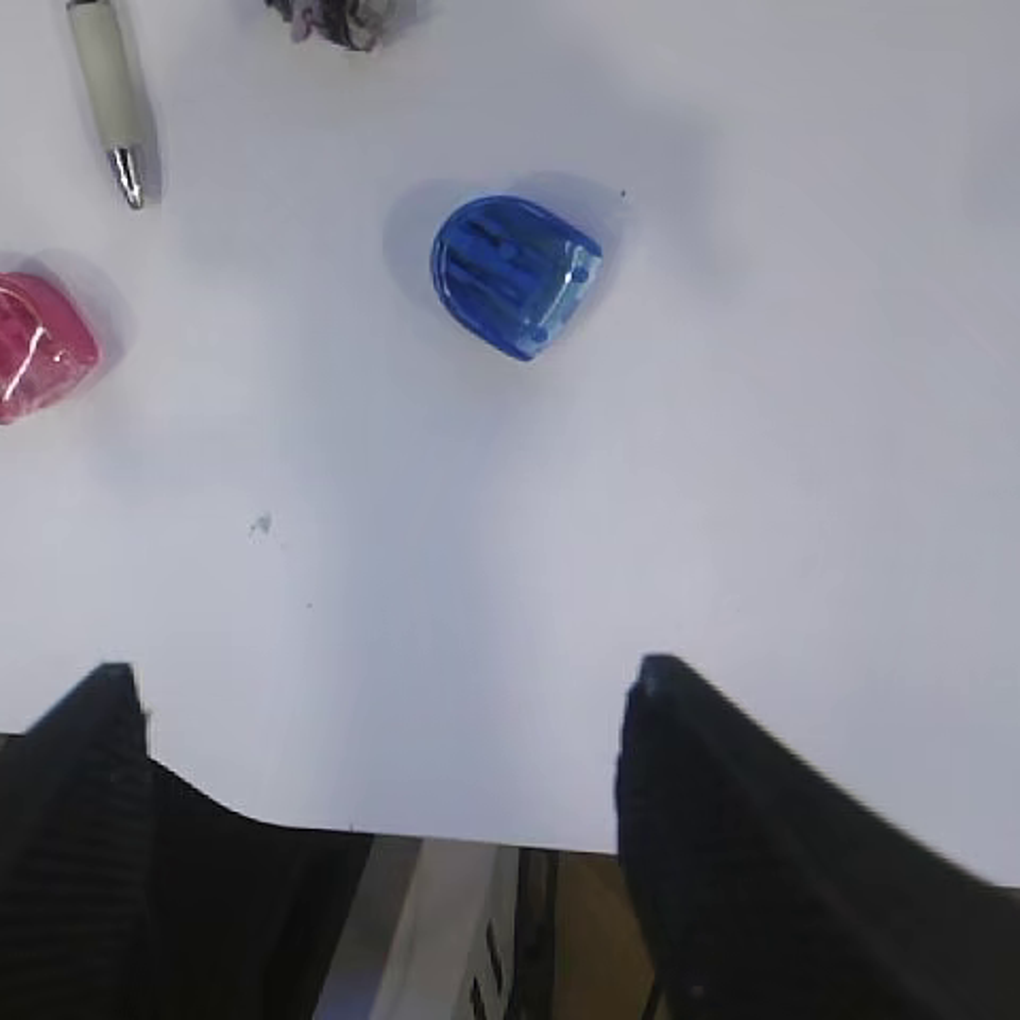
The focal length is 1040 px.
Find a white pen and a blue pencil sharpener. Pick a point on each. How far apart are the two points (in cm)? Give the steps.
White pen: pixel (100, 83), depth ≈ 28.3 cm
Blue pencil sharpener: pixel (513, 266), depth ≈ 26.7 cm
Gap across the image ≈ 12.1 cm
Depth gap = 28.3 - 26.7 = 1.6 cm
Distance = sqrt(gap across the image^2 + depth gap^2) = sqrt(12.1^2 + 1.6^2) = 12.2 cm
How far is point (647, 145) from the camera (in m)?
0.270
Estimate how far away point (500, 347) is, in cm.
27.1
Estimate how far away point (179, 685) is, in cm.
32.5
